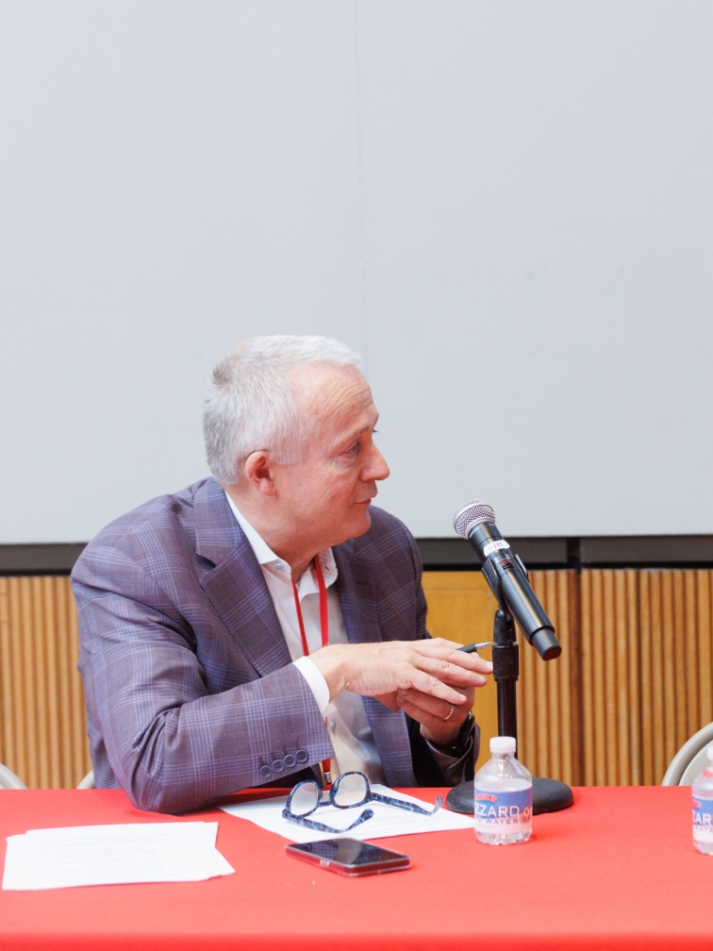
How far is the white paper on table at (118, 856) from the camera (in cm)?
396.9
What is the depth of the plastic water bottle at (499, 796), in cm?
400.5
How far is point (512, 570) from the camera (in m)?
4.104
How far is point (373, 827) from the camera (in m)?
4.101
